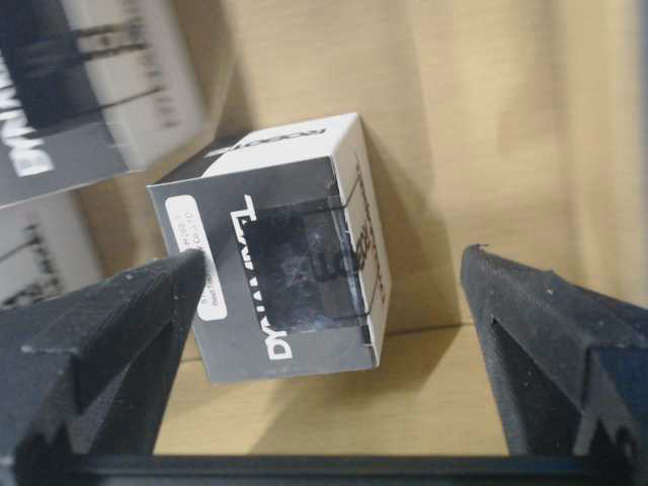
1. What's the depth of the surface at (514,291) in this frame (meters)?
Maybe 0.123 m.
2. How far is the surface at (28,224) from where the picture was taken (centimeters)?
It's roughly 20.6 cm from the lens.
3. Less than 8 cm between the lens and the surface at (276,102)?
No
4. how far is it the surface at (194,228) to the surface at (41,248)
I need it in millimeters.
~77 mm
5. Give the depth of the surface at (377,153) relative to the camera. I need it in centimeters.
The camera is 20.0 cm from the surface at (377,153).
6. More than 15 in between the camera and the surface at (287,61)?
No
